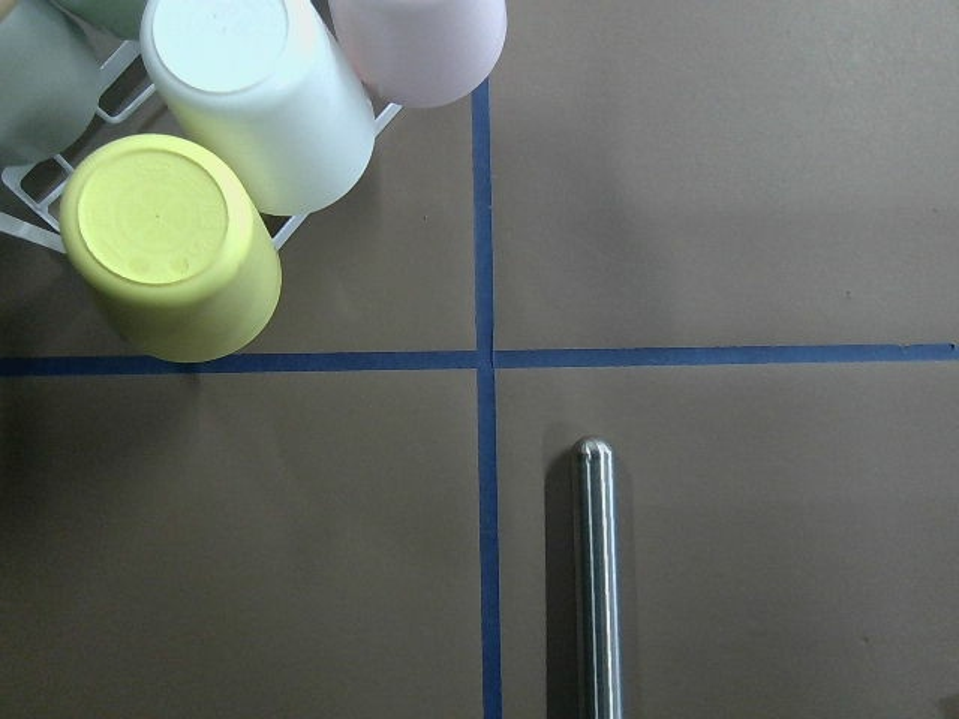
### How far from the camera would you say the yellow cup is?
roughly 220 millimetres

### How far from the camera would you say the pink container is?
roughly 270 millimetres

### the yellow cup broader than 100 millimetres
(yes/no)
no

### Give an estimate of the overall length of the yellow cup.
roughly 91 millimetres

